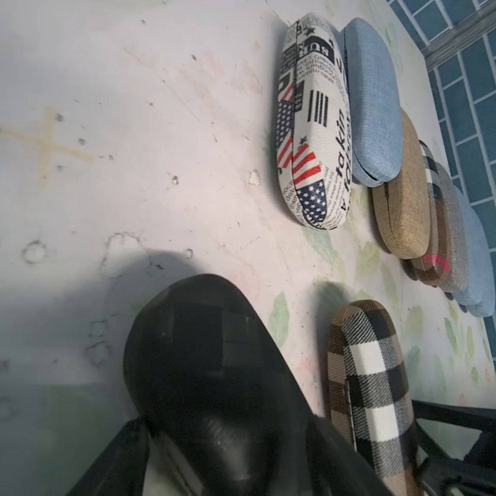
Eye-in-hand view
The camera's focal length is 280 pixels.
To line the gripper up with the tan case at pixel (403,194), it should move 15.9cm right and 2.9cm up.
Depth-wise, along the approach, the newsprint case at pixel (313,125) lies in front of the fingers by 12.2cm.
The Euclidean distance from the gripper fingertips to the blue case at pixel (373,102) is 25.6cm.
